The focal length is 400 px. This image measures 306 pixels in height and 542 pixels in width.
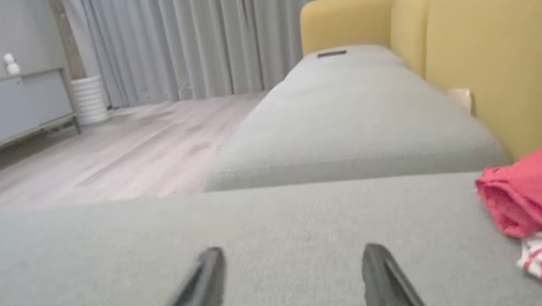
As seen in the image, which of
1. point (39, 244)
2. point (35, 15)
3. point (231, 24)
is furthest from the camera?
point (231, 24)

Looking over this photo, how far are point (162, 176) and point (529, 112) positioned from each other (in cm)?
154.3

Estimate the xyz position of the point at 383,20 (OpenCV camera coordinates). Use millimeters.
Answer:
(747, -863, 2797)

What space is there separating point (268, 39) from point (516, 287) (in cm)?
383.5

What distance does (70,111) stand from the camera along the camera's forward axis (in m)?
3.142

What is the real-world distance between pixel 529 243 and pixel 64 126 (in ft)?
12.029

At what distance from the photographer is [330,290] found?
0.867 ft

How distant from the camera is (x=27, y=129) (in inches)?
105.67

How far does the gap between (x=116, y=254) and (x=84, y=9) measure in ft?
14.167

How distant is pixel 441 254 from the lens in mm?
287

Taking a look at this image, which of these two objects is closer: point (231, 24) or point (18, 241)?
point (18, 241)

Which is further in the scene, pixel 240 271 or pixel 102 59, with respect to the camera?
pixel 102 59

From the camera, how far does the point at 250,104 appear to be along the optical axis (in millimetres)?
3405

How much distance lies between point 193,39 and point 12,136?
195.7cm

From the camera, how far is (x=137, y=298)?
292 millimetres

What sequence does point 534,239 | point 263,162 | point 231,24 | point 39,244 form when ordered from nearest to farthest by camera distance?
point 534,239, point 39,244, point 263,162, point 231,24

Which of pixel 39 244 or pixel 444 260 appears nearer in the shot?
pixel 444 260

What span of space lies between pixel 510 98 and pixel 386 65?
939 mm

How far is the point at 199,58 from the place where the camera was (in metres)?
4.067

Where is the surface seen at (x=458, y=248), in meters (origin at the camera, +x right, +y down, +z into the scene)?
(0.144, 0.072, 0.292)

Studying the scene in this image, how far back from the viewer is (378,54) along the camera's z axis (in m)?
1.996

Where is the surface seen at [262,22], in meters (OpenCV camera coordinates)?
(-0.069, -1.160, 3.873)

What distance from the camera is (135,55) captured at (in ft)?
13.653
